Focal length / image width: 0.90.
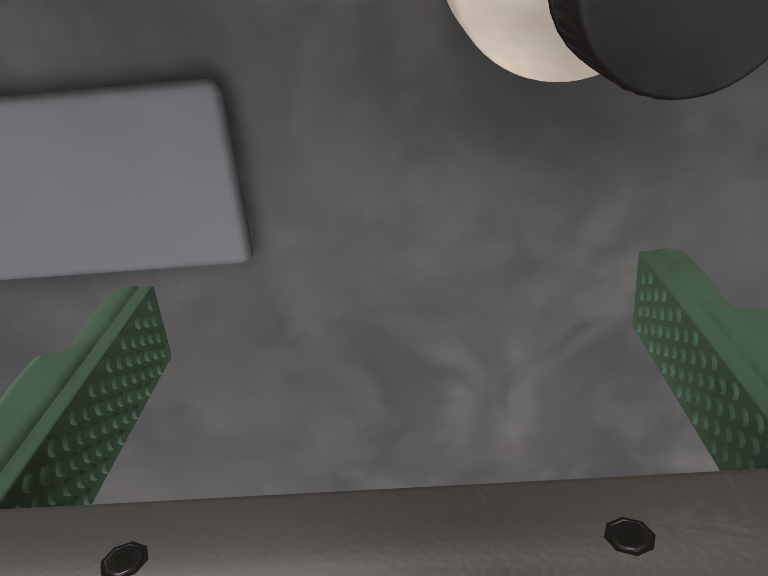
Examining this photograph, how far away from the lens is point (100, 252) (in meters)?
0.228

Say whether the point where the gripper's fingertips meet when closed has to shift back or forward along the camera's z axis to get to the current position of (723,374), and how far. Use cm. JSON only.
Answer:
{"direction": "back", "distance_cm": 4.8}

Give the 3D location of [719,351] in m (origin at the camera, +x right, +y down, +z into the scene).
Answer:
(0.057, 0.011, 0.118)

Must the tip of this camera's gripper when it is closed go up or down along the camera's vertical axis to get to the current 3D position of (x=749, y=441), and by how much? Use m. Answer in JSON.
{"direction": "down", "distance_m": 0.019}

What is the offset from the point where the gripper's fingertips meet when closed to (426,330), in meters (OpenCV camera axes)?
(0.013, 0.011, 0.085)

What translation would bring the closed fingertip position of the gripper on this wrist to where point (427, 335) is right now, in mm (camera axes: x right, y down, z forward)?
(13, 13, 86)

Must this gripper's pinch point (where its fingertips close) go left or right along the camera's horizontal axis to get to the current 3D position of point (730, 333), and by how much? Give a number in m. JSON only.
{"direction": "right", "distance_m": 0.058}

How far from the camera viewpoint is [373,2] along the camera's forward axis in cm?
20.0

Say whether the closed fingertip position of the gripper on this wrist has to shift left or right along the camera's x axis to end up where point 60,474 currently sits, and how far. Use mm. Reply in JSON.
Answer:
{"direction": "left", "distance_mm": 56}

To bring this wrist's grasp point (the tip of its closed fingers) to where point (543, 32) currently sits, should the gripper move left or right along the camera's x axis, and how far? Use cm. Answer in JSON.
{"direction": "right", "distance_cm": 2.6}

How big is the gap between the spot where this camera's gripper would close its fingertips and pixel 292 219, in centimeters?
7.9

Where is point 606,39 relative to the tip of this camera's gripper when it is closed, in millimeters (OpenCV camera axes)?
(26, -36, -74)

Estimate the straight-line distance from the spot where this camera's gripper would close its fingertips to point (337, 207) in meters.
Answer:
0.073

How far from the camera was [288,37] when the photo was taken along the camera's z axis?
0.671ft

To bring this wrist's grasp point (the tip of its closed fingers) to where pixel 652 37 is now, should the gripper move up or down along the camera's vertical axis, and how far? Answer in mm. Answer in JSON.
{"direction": "up", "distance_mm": 36}

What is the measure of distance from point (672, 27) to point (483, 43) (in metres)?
0.071

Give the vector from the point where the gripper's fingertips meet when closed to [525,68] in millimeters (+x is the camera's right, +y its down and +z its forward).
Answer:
(28, -52, -12)

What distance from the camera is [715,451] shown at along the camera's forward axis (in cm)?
12.1
